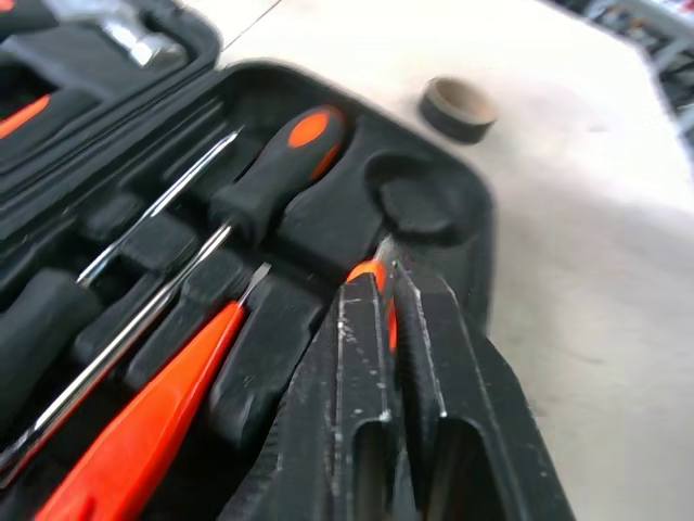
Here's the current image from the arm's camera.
depth check: the spot at pixel (557, 424) vs the spot at pixel (238, 33), which is farther
[A] the spot at pixel (557, 424) [B] the spot at pixel (238, 33)
[B] the spot at pixel (238, 33)
What's the camera depth reading for the screwdrivers @ (271, 180)?
[A] 162 mm [B] 114 mm
[A] 162 mm
Compare the depth of the spot at pixel (325, 267) and the spot at pixel (298, 116); which is closer to the camera?
[A] the spot at pixel (325, 267) [B] the spot at pixel (298, 116)
[A] the spot at pixel (325, 267)
How much is the distance from the spot at pixel (238, 33) to the screwdrivers @ (271, 180)?
[A] 68 mm [B] 148 mm
[B] 148 mm
